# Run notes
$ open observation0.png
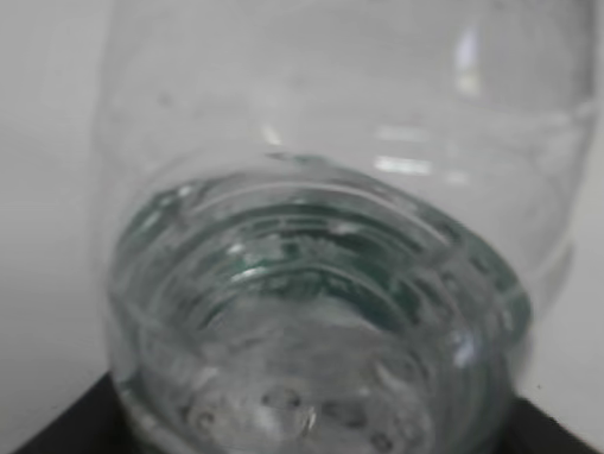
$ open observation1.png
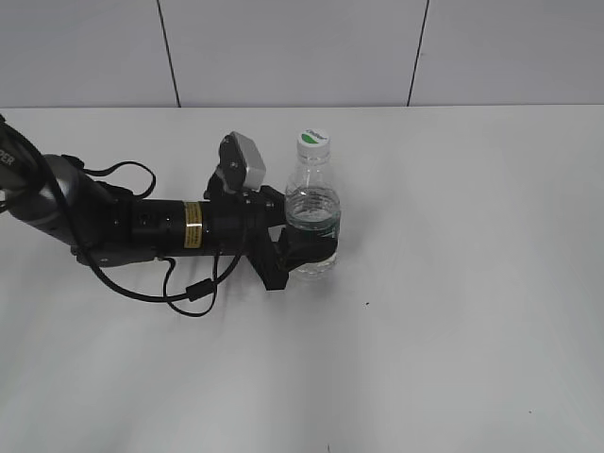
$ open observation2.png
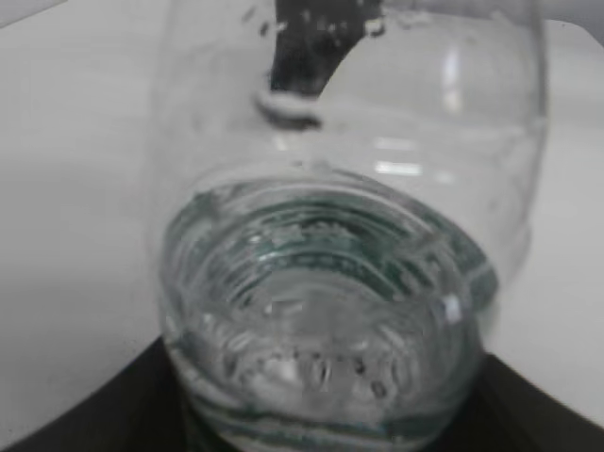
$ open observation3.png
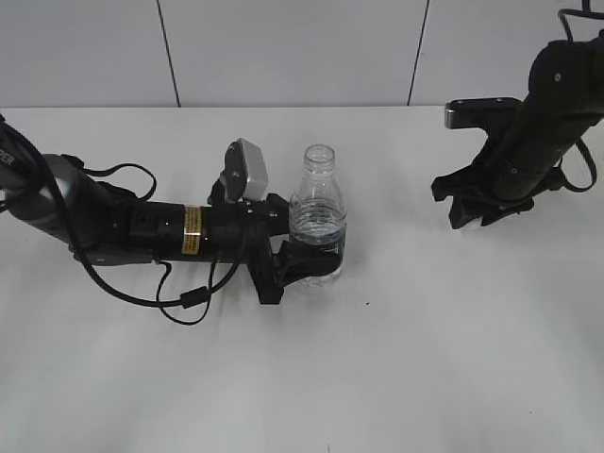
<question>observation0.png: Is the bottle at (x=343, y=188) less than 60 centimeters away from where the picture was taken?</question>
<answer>Yes.</answer>
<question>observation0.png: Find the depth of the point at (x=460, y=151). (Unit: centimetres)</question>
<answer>31.5 centimeters.</answer>
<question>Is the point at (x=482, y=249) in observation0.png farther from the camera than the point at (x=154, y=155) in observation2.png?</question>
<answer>No.</answer>
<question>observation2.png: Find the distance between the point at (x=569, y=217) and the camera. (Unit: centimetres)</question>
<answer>26.3 centimeters.</answer>
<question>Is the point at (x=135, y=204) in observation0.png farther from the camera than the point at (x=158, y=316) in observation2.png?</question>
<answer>Yes.</answer>
